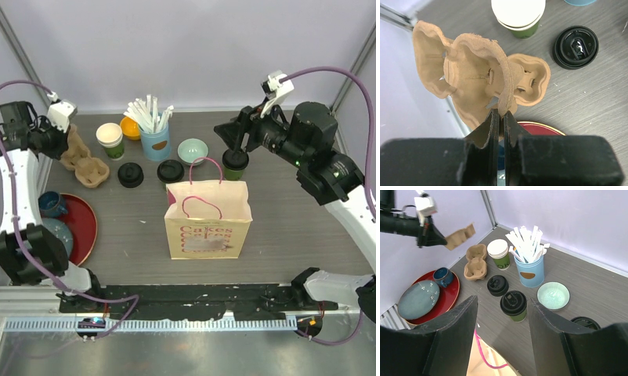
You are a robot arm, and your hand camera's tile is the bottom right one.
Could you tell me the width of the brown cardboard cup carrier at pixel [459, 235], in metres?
Approximately 0.050m.
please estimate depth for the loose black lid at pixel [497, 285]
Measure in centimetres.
63.2cm.
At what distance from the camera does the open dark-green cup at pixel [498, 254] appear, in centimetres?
Close to 62.1cm.
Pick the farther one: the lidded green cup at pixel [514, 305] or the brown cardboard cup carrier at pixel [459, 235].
The brown cardboard cup carrier, by depth.
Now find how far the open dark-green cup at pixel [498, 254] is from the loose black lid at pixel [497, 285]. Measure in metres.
Straight line: 0.129m.
